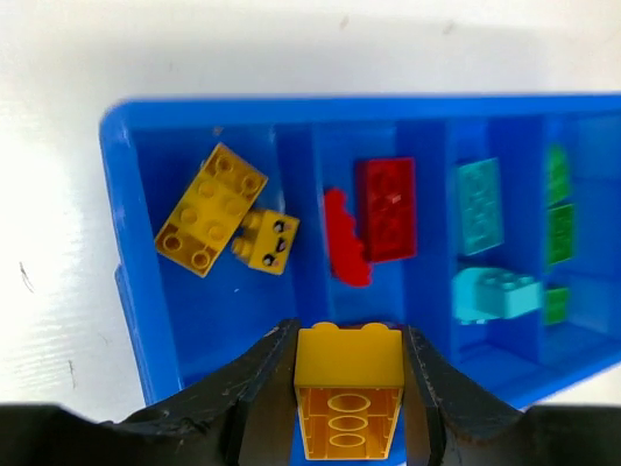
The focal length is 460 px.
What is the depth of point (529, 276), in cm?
33.1
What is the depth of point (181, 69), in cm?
24.0
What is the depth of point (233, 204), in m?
0.242
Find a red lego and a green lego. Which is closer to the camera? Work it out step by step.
Red lego: at (386, 181), depth ≈ 28.4 cm
Green lego: at (562, 214), depth ≈ 37.2 cm
Compare the depths: 28.4 < 37.2
Answer: red lego
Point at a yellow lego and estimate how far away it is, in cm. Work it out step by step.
Pixel: (202, 224)
Edge pixels: (177, 261), (243, 161)
Apparent size = √((243 - 177)² + (261 - 161)²) = 120 px
Real size ≈ 6.3 cm
Depth = focal length · real size / apparent size = 460 · 6.3 / 120 = 24.1 cm
